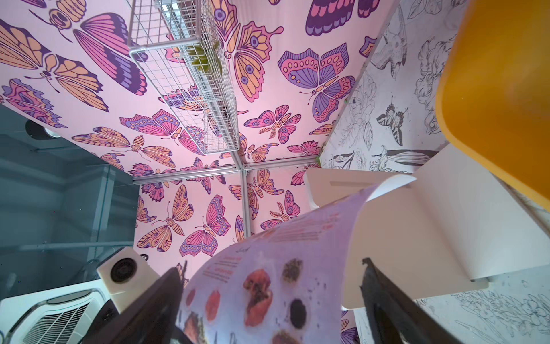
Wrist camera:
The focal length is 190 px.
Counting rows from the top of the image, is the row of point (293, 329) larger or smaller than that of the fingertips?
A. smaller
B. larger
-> B
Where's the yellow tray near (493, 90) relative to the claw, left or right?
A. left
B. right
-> B
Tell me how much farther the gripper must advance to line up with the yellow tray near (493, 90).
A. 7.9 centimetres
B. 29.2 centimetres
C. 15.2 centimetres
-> C
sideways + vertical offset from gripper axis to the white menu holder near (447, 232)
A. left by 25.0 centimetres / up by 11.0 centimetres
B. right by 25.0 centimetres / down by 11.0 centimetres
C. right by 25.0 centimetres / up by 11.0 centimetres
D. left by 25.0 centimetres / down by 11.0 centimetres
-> B
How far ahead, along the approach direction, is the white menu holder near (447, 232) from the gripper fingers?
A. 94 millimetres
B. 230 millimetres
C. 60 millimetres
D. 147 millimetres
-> D
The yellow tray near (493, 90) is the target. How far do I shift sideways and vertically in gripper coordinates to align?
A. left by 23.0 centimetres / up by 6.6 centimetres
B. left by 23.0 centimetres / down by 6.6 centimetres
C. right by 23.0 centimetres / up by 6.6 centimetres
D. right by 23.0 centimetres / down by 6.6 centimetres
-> C
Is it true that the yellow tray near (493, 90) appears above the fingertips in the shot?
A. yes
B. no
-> A
